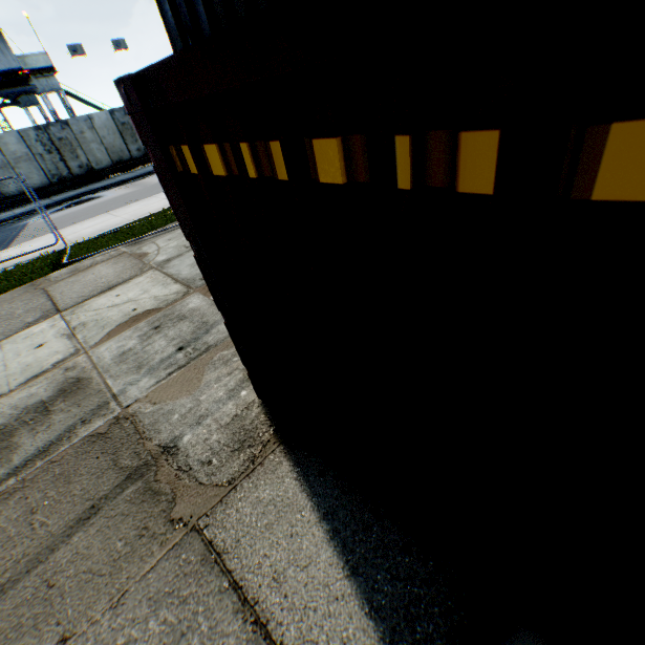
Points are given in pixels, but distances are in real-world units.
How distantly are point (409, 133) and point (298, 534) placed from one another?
9.15 ft

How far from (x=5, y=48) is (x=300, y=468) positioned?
97.3ft

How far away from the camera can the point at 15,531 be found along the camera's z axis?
3093 mm

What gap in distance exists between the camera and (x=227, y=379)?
421 cm

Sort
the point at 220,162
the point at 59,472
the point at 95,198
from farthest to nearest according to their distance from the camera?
1. the point at 95,198
2. the point at 59,472
3. the point at 220,162

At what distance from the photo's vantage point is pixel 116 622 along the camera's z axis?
2.39 meters

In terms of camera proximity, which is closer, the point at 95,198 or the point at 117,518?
the point at 117,518

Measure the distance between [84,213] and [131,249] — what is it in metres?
8.66

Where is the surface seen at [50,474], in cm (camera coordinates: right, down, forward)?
(-288, 161, 354)

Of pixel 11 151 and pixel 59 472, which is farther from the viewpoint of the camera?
pixel 11 151

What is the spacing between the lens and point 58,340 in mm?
5808

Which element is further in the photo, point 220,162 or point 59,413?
point 59,413

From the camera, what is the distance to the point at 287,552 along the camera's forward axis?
254cm

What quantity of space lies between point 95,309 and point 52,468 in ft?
12.2

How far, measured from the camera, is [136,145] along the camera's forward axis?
22.1 meters

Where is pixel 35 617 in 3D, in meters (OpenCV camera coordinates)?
(-2.16, 2.21, 2.51)

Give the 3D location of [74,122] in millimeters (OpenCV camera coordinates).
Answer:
(-14581, -11756, 19657)

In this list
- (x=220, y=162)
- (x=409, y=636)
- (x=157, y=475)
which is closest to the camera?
(x=220, y=162)

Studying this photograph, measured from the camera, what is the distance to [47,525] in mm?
3075

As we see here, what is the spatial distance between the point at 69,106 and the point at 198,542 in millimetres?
30815

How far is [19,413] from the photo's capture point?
14.5 feet

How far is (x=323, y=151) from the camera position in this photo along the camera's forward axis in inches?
50.2

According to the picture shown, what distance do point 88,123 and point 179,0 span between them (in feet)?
75.6
